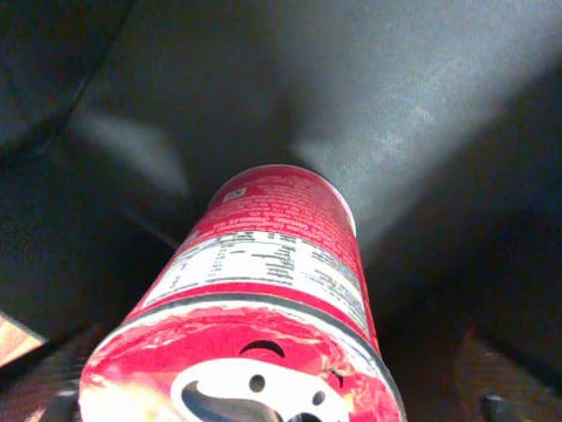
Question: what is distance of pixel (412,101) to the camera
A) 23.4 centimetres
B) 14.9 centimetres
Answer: B

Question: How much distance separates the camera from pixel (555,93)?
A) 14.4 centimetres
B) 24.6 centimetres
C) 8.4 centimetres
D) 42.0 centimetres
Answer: A

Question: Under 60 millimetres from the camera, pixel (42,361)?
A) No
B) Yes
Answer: A

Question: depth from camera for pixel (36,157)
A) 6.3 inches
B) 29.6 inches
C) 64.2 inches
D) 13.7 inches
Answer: A

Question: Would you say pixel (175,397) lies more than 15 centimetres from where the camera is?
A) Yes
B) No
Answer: B

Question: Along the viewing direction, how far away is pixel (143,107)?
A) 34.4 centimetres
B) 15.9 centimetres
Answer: B

